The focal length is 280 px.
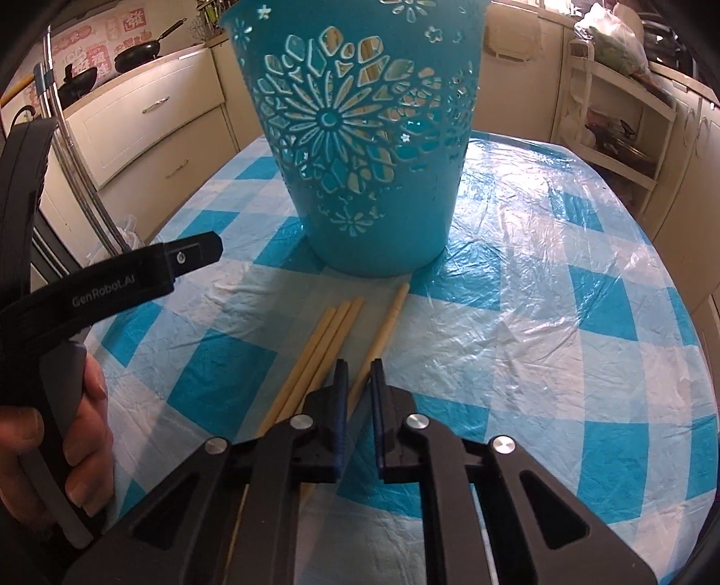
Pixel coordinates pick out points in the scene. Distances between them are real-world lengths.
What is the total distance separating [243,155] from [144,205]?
2.970 ft

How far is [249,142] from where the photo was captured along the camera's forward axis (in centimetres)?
118.7

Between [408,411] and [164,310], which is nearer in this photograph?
[408,411]

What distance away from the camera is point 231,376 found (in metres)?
0.135

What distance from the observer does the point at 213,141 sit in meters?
1.064

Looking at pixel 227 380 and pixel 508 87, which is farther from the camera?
pixel 508 87

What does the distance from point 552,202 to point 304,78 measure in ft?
0.780

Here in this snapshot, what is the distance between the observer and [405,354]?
5.31 inches

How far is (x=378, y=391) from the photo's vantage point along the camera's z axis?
96mm

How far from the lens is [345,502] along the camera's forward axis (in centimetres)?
9.4

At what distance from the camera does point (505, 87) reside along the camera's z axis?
2.086 ft

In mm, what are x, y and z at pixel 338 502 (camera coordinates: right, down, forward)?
(-9, 85, 94)

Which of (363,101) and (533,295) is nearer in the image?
(363,101)

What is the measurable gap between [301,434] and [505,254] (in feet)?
0.548

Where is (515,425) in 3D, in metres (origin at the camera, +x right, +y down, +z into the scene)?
(0.072, 0.057, 0.104)

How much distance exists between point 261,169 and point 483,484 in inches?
13.15

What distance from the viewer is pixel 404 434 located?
7.4 cm

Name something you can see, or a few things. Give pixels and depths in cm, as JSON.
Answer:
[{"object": "checked blue-and-white tablecloth", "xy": [562, 315], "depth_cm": 13.5}, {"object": "teal cut-out basket", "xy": [360, 149], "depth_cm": 9.6}]
